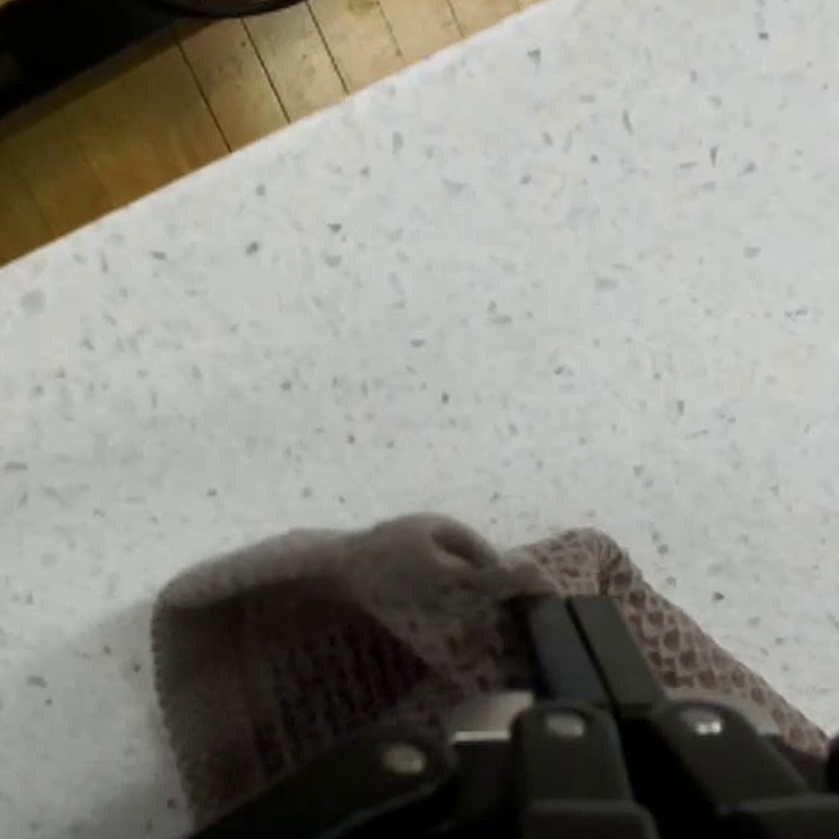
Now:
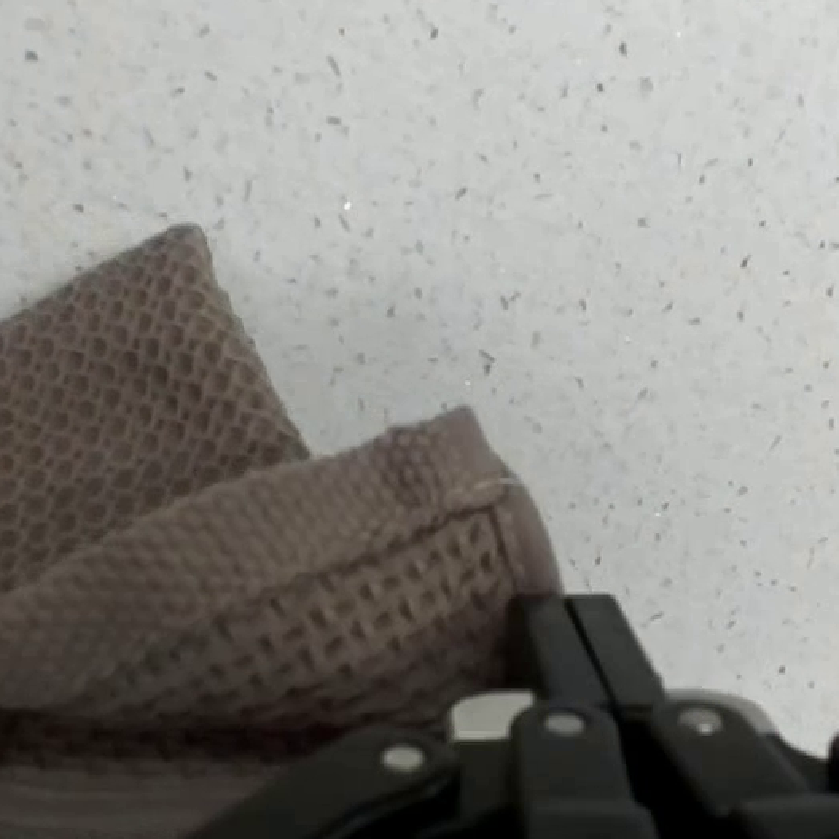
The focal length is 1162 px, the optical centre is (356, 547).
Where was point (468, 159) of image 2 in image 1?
out of view
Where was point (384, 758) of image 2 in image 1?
on the gripper
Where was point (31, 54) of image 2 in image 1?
[721, 598]
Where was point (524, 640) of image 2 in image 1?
on the gripper
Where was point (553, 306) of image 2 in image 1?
out of view
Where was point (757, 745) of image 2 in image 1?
on the gripper
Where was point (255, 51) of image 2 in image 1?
out of view
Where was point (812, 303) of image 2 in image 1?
out of view
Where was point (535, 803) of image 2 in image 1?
on the gripper
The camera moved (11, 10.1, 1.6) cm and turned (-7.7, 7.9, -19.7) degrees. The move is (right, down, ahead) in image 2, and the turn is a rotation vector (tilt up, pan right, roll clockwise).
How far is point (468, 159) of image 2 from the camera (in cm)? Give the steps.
Match in image 1: out of view, so can't triangulate
Depth by eye ≈ 27.1 cm
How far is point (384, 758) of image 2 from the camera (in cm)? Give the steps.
Match in image 1: it moves with the camera, so can't triangulate
Depth by eye ≈ 11.9 cm
